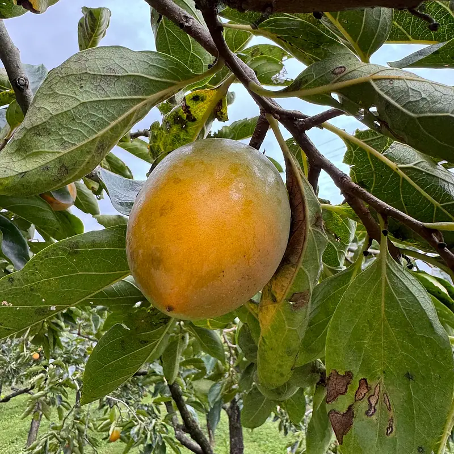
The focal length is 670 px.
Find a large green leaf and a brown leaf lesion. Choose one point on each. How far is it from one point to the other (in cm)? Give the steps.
Large green leaf: at (291, 285), depth: about 28.2 cm
Brown leaf lesion: at (337, 385), depth: about 29.2 cm
Difference in the image plane: about 4.9 cm
Depth difference = 29.2 - 28.2 = 1.0 cm
Straight-line distance = sqrt(difference in the image plane^2 + depth difference^2) = sqrt(4.9^2 + 1.0^2) = 5.0 cm
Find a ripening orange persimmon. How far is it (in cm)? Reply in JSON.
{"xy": [208, 229], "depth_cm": 25.4}
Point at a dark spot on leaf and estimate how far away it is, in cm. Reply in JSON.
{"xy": [341, 422], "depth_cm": 29.1}
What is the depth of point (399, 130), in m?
0.24
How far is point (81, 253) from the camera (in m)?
0.31
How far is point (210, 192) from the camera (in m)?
0.26
